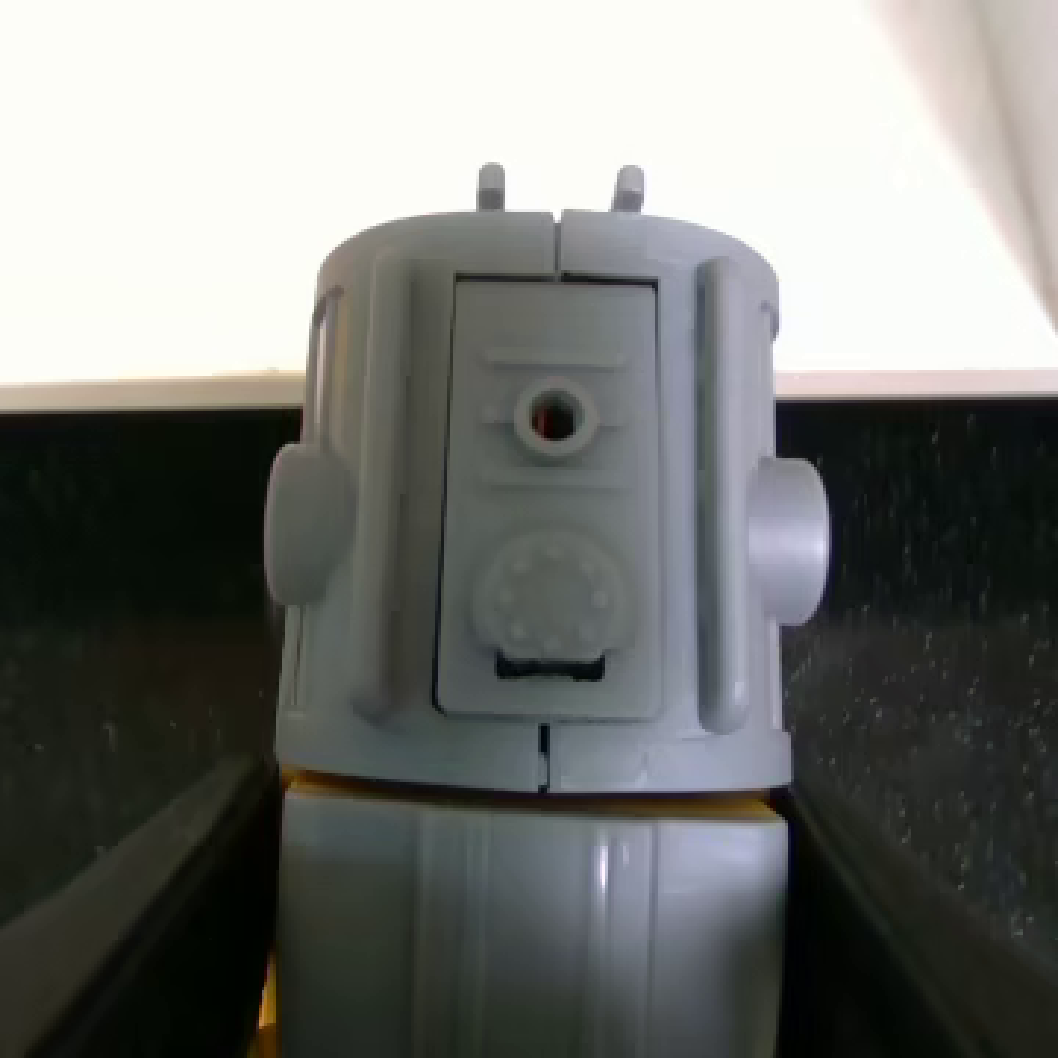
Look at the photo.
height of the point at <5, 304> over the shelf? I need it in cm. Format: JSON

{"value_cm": 0.0}

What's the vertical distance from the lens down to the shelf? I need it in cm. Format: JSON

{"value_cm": 15.9}

